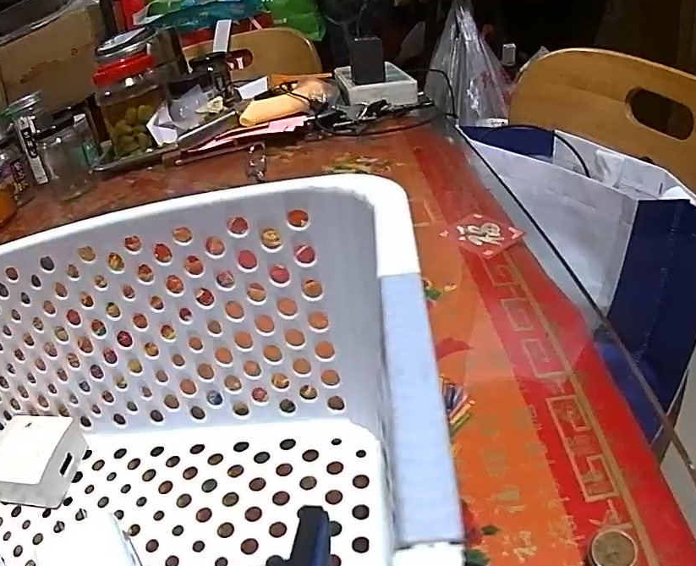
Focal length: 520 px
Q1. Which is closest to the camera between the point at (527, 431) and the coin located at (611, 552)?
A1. The coin located at (611, 552) is nearer the lens.

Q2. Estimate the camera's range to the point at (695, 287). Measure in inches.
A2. Roughly 17.4 in.

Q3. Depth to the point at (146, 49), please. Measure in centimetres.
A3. I'd say 63.3 cm.

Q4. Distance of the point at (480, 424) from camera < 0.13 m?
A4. no

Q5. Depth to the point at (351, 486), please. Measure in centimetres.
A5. Around 21.0 cm.

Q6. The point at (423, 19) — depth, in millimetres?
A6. Roughly 918 mm from the viewpoint.

